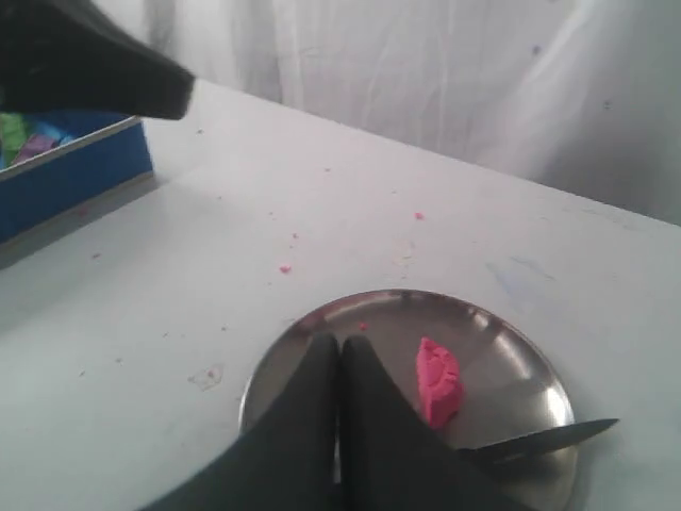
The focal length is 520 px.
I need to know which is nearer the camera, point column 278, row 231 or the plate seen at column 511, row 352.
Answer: the plate seen at column 511, row 352
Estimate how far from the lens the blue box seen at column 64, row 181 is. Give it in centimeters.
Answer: approx. 70.1 centimeters
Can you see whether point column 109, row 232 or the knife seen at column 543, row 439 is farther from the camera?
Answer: point column 109, row 232
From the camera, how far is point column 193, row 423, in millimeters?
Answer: approx. 438 millimeters
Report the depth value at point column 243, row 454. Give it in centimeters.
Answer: approx. 6.9 centimeters
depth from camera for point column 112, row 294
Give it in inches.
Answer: approx. 23.0 inches
